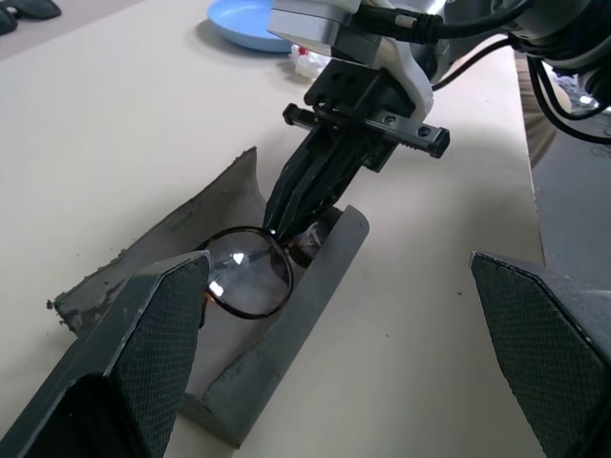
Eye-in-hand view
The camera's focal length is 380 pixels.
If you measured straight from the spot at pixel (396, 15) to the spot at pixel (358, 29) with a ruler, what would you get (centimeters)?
1.7 cm
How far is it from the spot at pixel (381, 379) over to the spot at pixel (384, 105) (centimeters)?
14.7 cm
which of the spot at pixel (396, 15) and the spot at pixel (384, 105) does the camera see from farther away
the spot at pixel (384, 105)
